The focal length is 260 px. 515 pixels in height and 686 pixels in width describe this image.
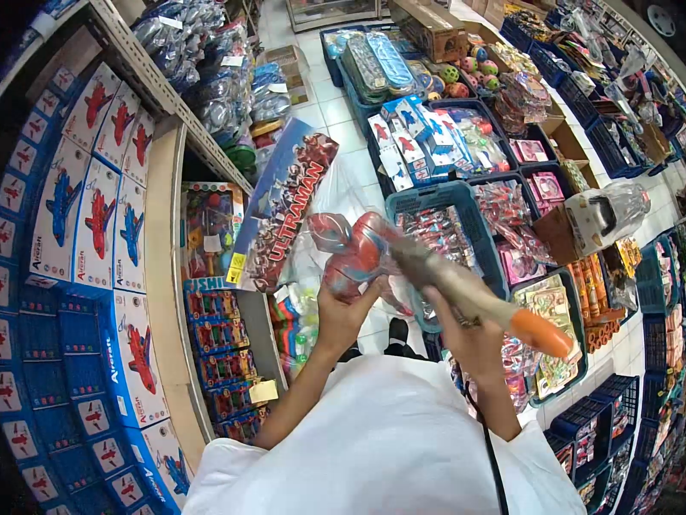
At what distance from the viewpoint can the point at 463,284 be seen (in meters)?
0.204

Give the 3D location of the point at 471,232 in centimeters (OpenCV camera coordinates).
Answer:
(73.1, -14.9, 137.7)

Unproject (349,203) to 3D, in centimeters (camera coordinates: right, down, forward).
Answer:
(4.3, -35.9, 172.7)

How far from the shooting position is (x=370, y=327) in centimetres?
149.3

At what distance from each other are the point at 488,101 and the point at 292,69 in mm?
1524

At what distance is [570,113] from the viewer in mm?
1776

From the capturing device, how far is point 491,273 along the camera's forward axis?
1.240m

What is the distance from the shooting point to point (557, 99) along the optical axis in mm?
1793

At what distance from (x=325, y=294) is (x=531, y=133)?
371.8 cm

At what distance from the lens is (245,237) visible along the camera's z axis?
0.209 metres

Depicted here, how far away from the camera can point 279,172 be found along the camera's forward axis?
0.209 metres

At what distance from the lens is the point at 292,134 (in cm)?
20.3

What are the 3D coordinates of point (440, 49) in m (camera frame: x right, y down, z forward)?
(0.732, -1.643, 1.483)

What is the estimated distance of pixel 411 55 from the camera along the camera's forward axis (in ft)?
5.794
